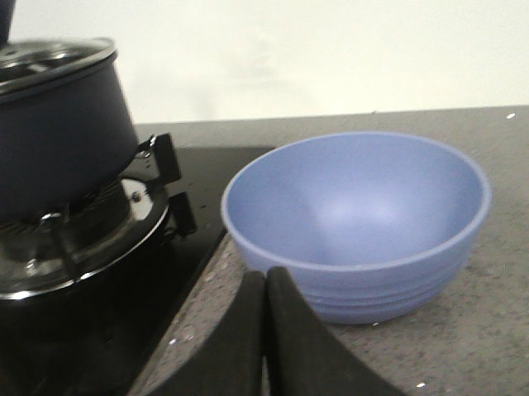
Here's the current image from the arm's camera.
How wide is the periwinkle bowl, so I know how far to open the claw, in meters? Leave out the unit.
0.123

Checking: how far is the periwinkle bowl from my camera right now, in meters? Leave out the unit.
0.298

